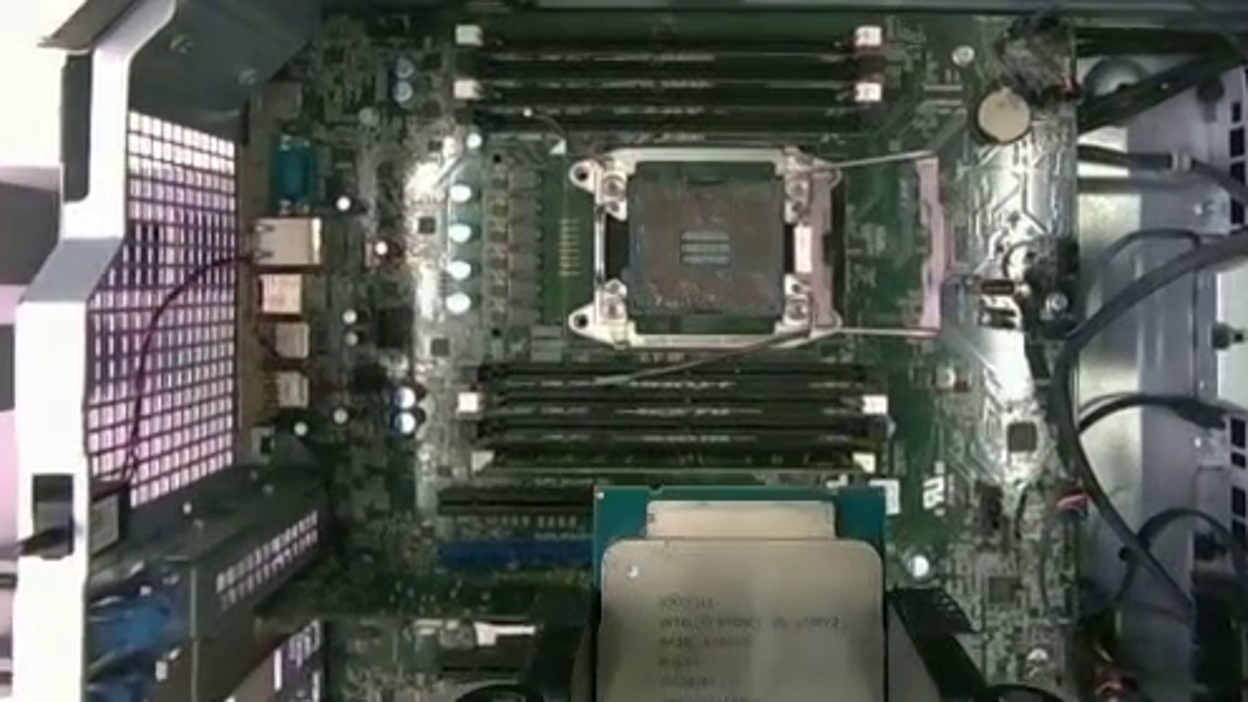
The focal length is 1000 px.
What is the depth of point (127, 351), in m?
0.272
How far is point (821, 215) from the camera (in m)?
0.371
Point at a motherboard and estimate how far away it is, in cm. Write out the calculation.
Position in the image: (574, 252)
Edges: (249, 375), (1032, 367)
Span in the image = √((1032 − 249)² + (375 − 367)²) = 783 px
True span ≈ 29.1 cm
Distance from the camera = focal length × true span ÷ span in the image = 1000 × 29.1 ÷ 783 = 37.2 cm
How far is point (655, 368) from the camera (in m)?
0.377
